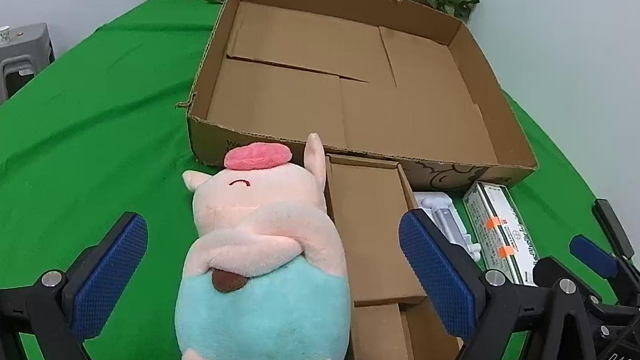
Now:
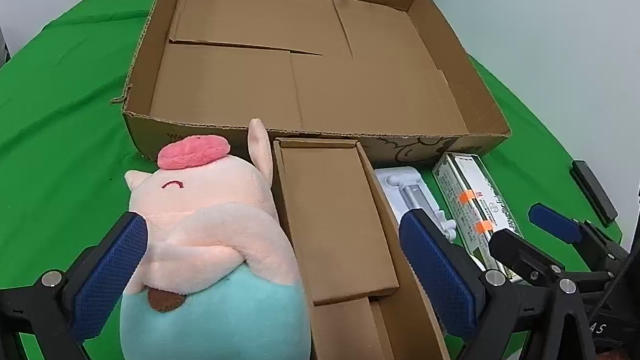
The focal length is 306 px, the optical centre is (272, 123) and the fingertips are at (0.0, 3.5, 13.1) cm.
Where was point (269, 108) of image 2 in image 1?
[319, 126]
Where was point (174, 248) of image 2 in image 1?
[244, 235]
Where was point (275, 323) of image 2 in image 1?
[326, 306]
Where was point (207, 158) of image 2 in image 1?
[273, 162]
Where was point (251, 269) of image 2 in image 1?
[308, 259]
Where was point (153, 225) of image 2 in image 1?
[220, 217]
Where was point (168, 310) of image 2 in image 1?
[231, 290]
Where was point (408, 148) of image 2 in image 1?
[443, 174]
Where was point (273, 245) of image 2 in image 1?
[330, 239]
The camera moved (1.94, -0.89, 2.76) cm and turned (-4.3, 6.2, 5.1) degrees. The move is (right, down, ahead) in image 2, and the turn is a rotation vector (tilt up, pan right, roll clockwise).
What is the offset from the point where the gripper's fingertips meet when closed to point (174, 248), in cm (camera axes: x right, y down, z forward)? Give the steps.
In image 1: (244, 235)
Lens distortion: too large to triangulate
Estimated depth ≈ 13.2 cm
Right of the camera ≈ -4.7 cm
Down from the camera ≈ 6.0 cm
From the fingertips = (right, down, depth) - fingertips = (-4.7, 6.0, 13.2) - (0.0, 3.5, 13.1) = (-4.7, 2.5, 0.1) cm
Would the fingertips close on that exact spot? no
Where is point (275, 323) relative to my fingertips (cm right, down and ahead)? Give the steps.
In image 1: (326, 306)
Lens distortion: too large to triangulate
Estimated depth ≈ 11.7 cm
Right of the camera ≈ 0.1 cm
Down from the camera ≈ 9.0 cm
From the fingertips = (right, down, depth) - fingertips = (0.1, 9.0, 11.7) - (0.0, 3.5, 13.1) = (0.1, 5.5, -1.4) cm
Would the fingertips close on that exact spot? no
